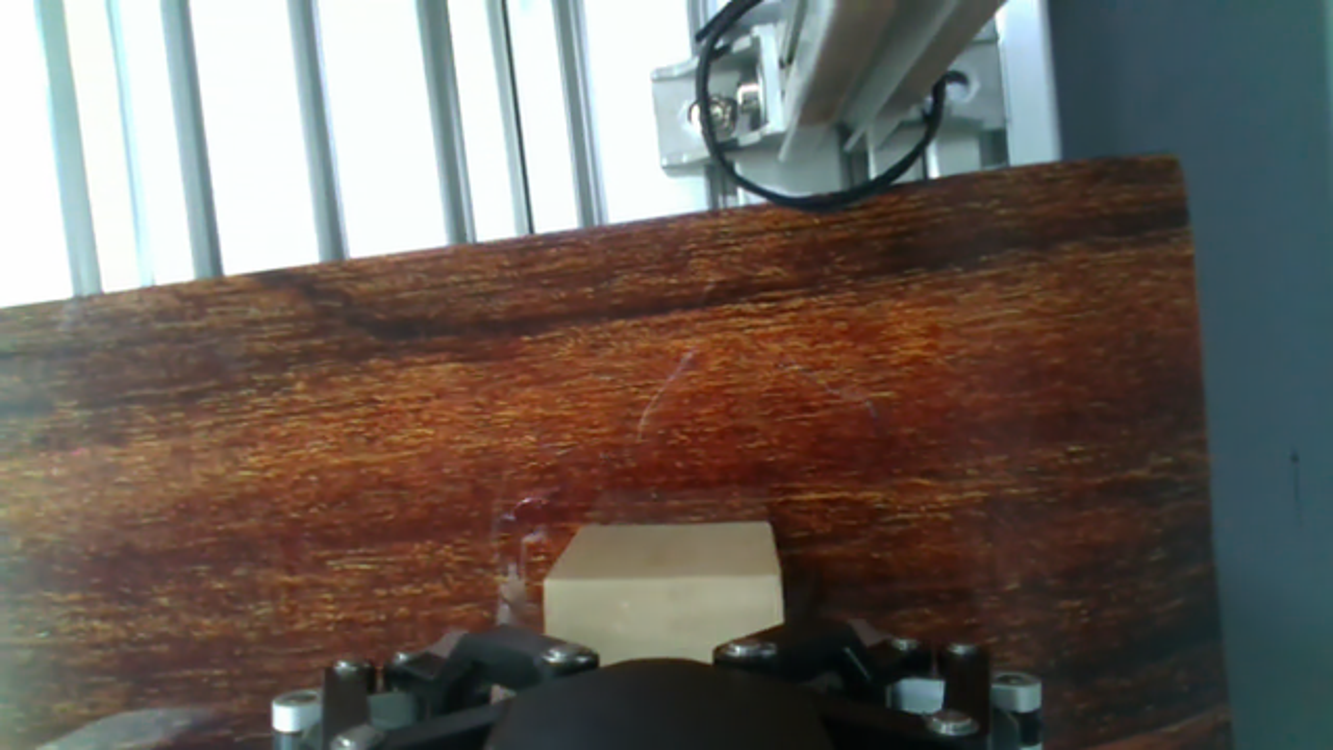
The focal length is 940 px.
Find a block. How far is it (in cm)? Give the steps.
Location: (659, 590)
Edges: (544, 595), (779, 591)
Apparent span = √((779 - 544)² + (595 - 591)²) = 235 px
True span ≈ 5.7 cm
Depth = focal length · true span / apparent span = 940 · 5.7 / 235 = 22.8 cm
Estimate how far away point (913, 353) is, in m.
0.28
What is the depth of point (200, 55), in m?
0.29
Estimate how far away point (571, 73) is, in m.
0.29
